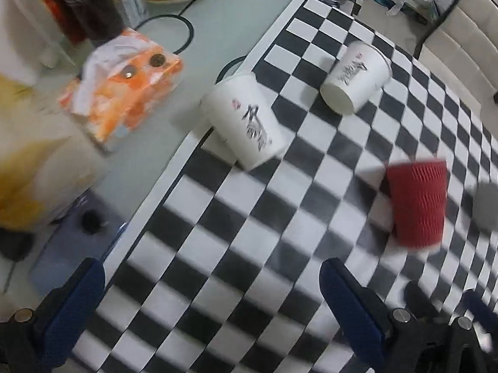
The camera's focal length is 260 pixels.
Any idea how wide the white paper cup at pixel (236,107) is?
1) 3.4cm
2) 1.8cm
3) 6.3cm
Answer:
3
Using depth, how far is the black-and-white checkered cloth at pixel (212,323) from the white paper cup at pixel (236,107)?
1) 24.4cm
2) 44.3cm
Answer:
1
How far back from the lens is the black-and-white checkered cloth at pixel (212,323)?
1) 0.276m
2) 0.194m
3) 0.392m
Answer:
1
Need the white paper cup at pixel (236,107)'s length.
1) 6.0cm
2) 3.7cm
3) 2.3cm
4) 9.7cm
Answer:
4
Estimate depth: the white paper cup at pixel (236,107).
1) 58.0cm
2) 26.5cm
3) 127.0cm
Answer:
2
